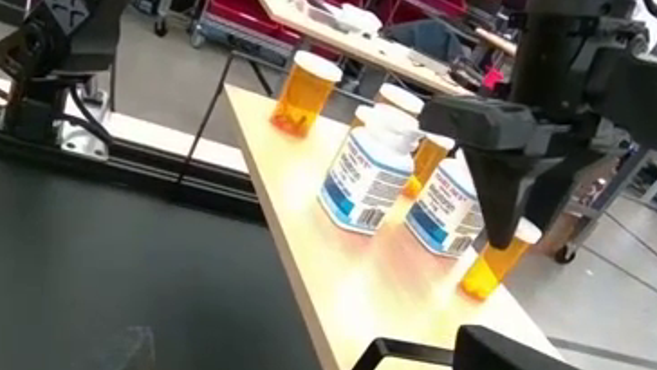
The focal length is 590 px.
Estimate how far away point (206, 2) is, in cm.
391.5
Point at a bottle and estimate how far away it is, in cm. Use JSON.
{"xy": [370, 170], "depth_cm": 39.1}
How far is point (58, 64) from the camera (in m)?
0.545
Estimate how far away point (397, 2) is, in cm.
417.7
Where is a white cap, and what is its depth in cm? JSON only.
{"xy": [305, 58], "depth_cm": 52.5}
